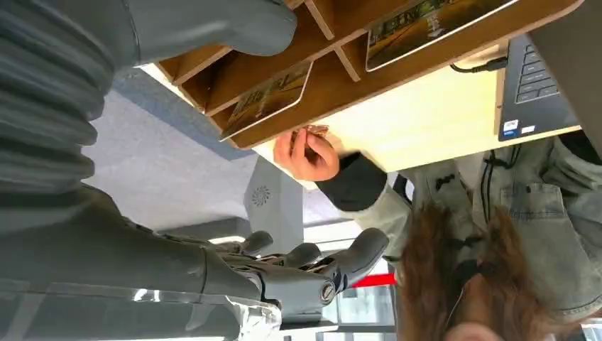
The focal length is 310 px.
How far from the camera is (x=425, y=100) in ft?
1.273

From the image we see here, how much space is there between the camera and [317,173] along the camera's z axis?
1.511 feet

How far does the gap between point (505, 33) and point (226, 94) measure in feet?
0.489

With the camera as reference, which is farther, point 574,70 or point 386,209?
point 386,209

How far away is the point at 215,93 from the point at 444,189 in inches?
27.65

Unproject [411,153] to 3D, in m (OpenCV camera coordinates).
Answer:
(0.190, -0.033, 0.530)

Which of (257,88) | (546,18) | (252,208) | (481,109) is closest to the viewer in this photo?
(546,18)

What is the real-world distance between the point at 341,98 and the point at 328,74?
0.073 feet

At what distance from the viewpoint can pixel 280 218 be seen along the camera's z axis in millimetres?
1288

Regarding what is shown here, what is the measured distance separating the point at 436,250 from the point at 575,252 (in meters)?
0.239

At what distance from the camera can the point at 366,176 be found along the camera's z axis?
547 mm

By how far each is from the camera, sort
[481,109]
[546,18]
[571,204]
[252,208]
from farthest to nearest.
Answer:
[252,208] > [571,204] > [481,109] > [546,18]

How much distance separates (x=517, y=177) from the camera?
2.122ft

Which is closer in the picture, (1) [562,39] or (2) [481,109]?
(1) [562,39]

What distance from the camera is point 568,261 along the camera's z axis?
55.3 centimetres

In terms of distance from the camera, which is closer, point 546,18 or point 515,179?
point 546,18

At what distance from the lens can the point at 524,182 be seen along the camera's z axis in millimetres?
634

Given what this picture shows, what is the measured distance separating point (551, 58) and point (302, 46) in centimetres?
18.1

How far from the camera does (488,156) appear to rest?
69.9 centimetres

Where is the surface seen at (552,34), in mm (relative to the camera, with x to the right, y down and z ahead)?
(180, -99, 218)

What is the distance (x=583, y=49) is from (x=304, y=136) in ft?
0.966

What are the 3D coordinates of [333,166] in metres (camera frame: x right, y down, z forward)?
(0.048, -0.009, 0.462)

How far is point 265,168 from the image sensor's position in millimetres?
1418
